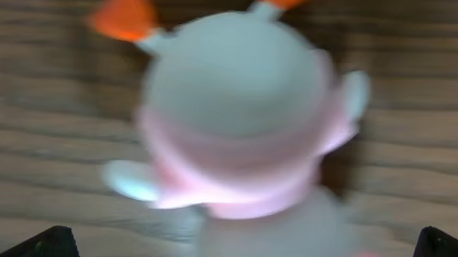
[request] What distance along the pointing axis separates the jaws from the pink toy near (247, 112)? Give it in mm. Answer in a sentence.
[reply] In the gripper's forward direction, the gap from the tips to the pink toy near (247, 112) measures 14 millimetres.
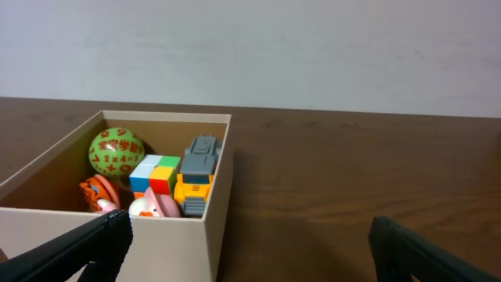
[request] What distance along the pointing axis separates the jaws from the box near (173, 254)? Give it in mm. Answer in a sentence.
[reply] In the gripper's forward direction, the gap from the tips to the box near (173, 254) measures 72 millimetres.
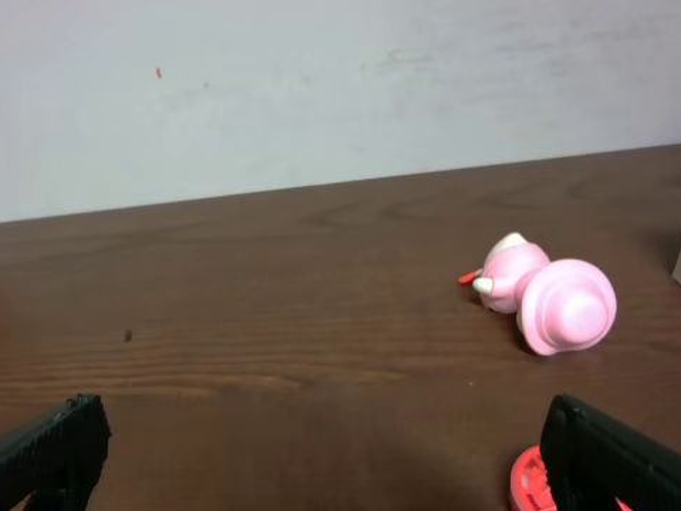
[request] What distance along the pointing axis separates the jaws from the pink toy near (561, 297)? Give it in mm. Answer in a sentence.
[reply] In the gripper's forward direction, the gap from the tips to the pink toy near (561, 297) measures 182 millimetres.
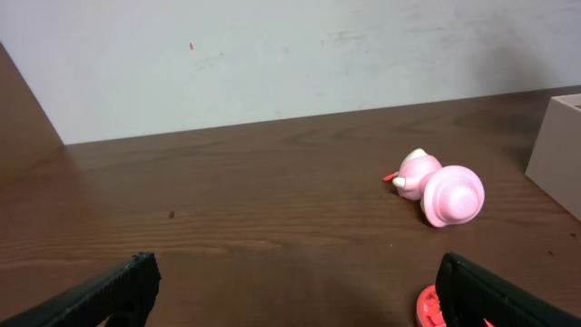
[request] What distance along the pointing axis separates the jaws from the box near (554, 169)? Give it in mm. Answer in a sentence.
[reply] In the gripper's forward direction, the gap from the tips to the box near (554, 169) measures 216 millimetres.
